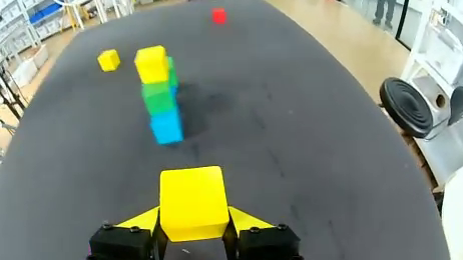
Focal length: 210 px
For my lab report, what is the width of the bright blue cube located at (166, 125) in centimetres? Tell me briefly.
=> 3.4 cm wide.
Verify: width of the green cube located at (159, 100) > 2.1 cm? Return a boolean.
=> true
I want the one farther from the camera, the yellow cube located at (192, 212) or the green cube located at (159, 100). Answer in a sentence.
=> My answer is the green cube.
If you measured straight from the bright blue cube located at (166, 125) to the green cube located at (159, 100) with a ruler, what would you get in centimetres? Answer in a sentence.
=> I'd say 2.9 cm.
